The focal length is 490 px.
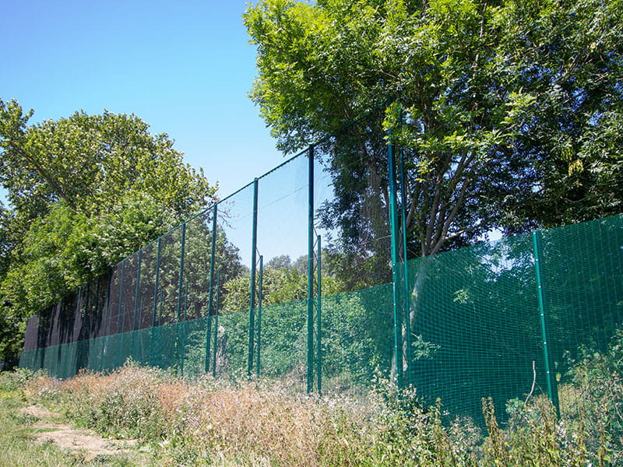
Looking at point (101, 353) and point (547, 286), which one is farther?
point (101, 353)

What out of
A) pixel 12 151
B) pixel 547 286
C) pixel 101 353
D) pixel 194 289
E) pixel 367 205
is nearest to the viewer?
pixel 547 286

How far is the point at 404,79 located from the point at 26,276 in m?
29.2

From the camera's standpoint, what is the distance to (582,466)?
3008mm

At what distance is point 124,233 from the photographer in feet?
57.6

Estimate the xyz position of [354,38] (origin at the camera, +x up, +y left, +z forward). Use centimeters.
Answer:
(315, -70, 797)

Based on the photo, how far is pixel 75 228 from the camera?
68.2ft

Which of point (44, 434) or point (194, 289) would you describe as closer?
point (44, 434)

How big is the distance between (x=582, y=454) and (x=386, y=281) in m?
3.04

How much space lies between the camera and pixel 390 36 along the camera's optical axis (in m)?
7.59

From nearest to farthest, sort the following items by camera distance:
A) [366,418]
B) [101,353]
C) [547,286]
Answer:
[547,286], [366,418], [101,353]

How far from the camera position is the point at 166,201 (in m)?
20.6

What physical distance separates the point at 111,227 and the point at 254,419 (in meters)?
14.5

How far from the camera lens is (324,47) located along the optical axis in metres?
8.20

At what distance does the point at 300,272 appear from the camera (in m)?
7.28

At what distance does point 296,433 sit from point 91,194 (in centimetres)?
2640

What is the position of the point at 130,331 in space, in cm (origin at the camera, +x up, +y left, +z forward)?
(-286, 531, 1445)

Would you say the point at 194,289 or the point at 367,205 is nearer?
the point at 367,205

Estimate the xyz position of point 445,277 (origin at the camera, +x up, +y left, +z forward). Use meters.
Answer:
(-0.45, -1.37, 5.07)

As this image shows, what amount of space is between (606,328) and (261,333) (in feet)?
17.0

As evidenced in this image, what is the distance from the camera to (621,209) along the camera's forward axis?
21.8 feet

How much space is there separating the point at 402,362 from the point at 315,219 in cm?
257

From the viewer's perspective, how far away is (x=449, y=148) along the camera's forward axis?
736 cm
